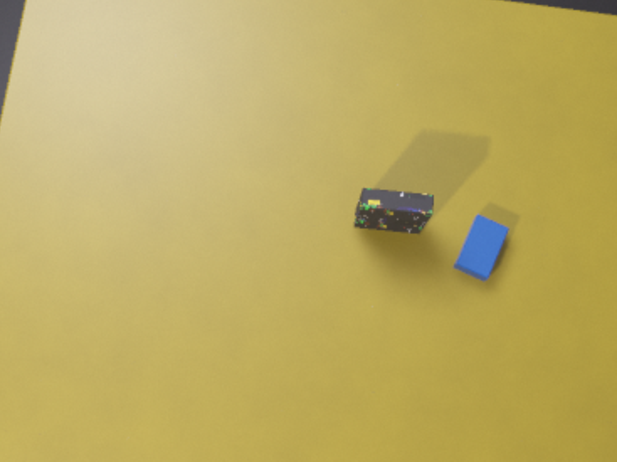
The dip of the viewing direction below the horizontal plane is 79 deg.
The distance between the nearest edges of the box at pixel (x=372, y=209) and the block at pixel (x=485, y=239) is 4 cm.
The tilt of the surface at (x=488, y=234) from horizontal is 0 deg.
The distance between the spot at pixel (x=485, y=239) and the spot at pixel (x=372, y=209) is 11 cm.
